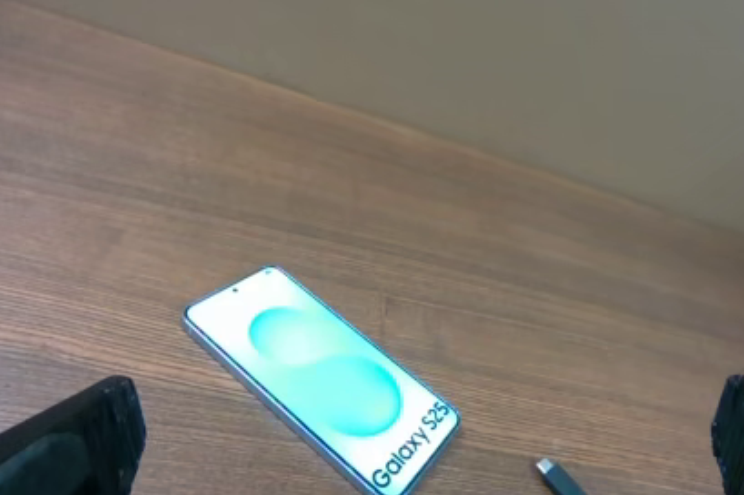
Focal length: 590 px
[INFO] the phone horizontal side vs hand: Left.
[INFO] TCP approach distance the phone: 153 mm.
